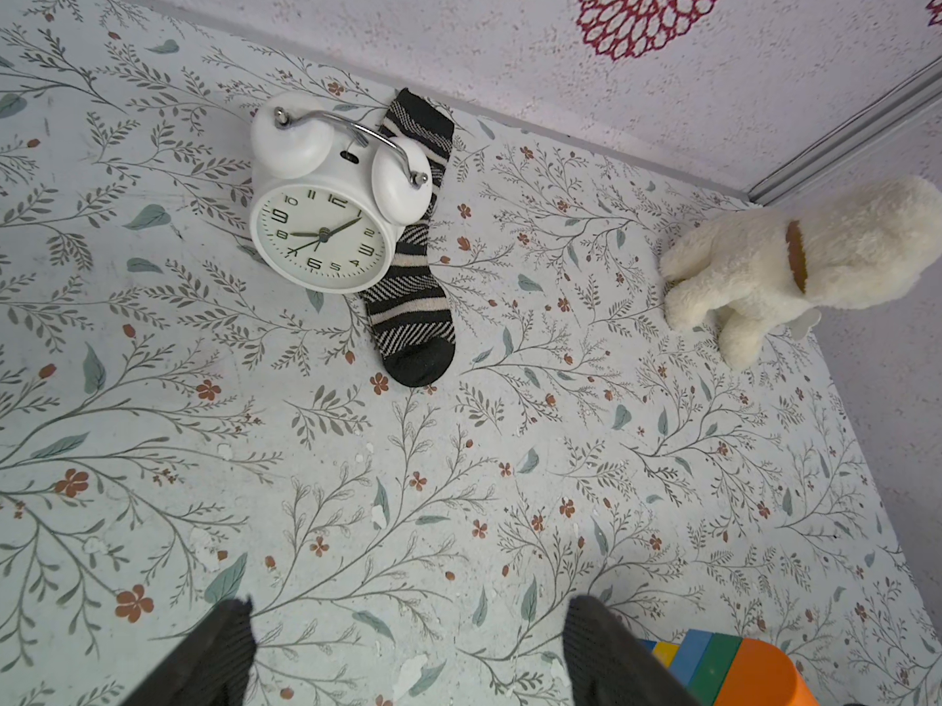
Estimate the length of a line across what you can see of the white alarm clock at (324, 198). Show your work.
Physical size ≈ 12.2 cm
Edges: (289, 279), (358, 122)
Apparent size = √((358 - 289)² + (279 - 122)²) = 171 px
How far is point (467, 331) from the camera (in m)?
0.408
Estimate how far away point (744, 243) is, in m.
0.500
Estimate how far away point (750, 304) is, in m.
0.496
